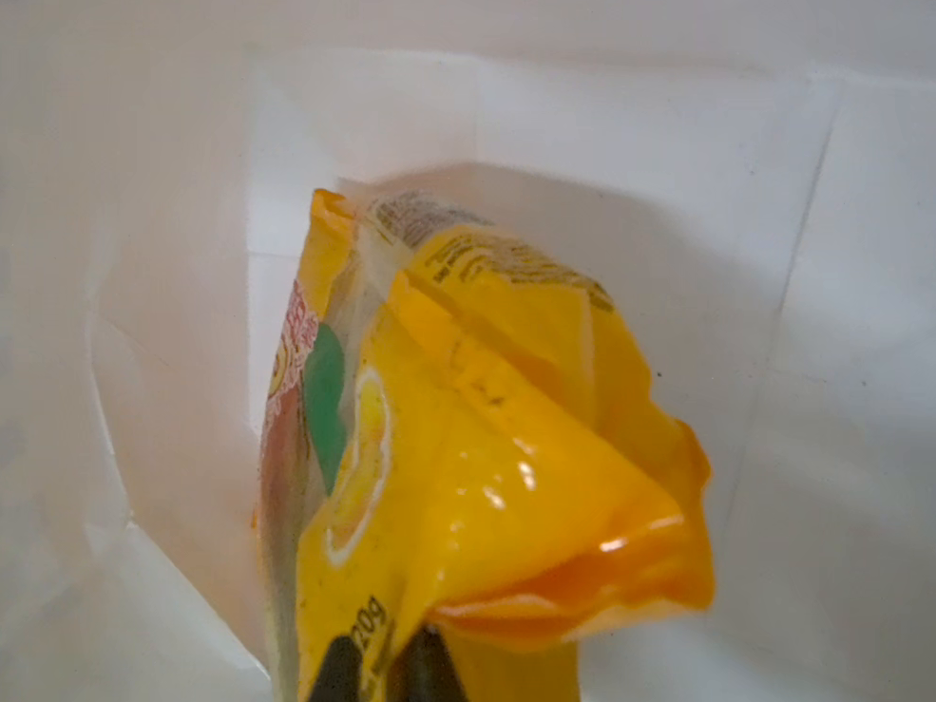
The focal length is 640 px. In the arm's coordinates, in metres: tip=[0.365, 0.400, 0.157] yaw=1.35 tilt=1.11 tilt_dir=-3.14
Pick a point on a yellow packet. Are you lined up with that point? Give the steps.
Yellow packet: at (484, 482)
Going straight down, the gripper lands at: (395, 654)
Gap right in the picture ≈ 0.021 m
Gap up in the picture ≈ 0.015 m
Picture right, in the arm's axes = (cos(yaw), sin(yaw)) = (cos(1.35), sin(1.35)) = (0.219, 0.976)
Picture up, in the arm's axes = (-sin(yaw), cos(yaw)) = (-0.976, 0.219)
Move = gap right × picture right + gap up × picture up = 0.021 × (0.219, 0.976) + 0.015 × (-0.976, 0.219) = (-0.010, 0.024) m
Target = tip + move = (0.365, 0.400) + (-0.010, 0.024) = (0.355, 0.424) m
Distance to move = √((-0.010)² + 0.024²) = 0.026 m
Lined up (within 0.02 m)? 0.026 ≥ 0.02, so no
